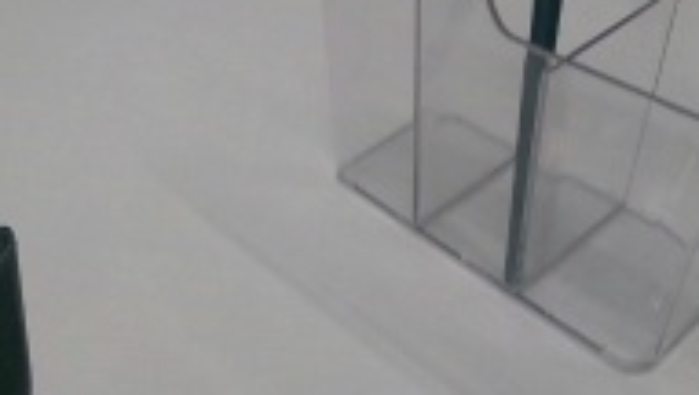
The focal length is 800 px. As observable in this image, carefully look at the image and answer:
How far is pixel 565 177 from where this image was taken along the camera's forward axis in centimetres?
20.2

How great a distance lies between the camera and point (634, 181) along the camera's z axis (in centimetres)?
18.7

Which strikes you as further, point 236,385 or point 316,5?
point 316,5

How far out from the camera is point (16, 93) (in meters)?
0.35

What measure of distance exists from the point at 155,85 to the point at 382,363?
0.18m

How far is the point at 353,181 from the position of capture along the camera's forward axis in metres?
0.29

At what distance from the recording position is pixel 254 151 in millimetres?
307

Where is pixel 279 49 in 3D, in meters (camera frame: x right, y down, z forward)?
(-0.032, -0.067, 0.361)

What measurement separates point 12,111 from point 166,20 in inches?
3.61

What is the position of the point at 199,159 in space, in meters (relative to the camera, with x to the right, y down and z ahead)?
(-0.058, -0.015, 0.304)

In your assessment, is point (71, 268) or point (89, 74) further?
point (89, 74)

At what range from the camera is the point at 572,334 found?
23.1 cm

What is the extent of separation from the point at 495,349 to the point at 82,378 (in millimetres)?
121

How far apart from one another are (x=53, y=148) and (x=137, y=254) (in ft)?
0.26

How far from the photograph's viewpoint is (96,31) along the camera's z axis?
1.261ft

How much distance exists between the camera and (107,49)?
37.2 cm

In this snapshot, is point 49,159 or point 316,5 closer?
point 49,159

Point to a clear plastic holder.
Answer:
(693, 64)
